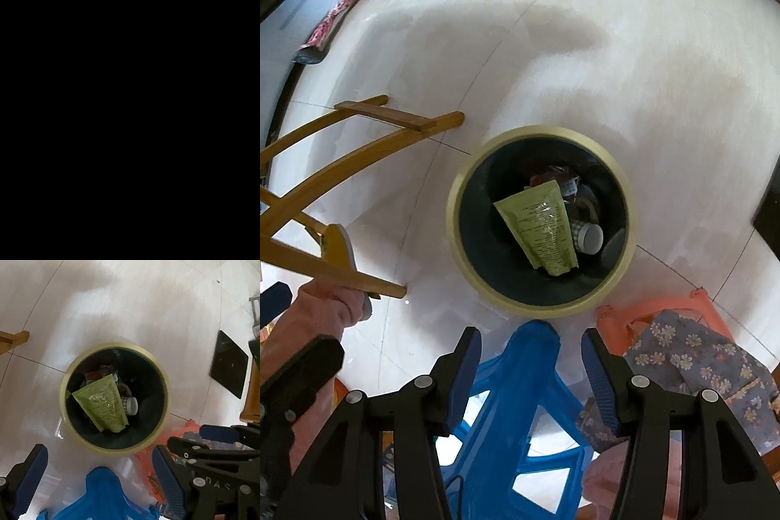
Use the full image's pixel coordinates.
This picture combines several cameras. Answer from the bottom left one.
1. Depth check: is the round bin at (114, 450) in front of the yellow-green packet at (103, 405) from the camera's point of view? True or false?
True
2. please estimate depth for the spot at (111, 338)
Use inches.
Its depth is about 24.5 inches.
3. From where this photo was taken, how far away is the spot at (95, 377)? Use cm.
52.2 centimeters, roughly.
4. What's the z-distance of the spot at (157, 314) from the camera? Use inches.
About 27.0 inches from the camera.
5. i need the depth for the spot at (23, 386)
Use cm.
52.7 centimeters or so.
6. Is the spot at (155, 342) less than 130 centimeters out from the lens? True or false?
True
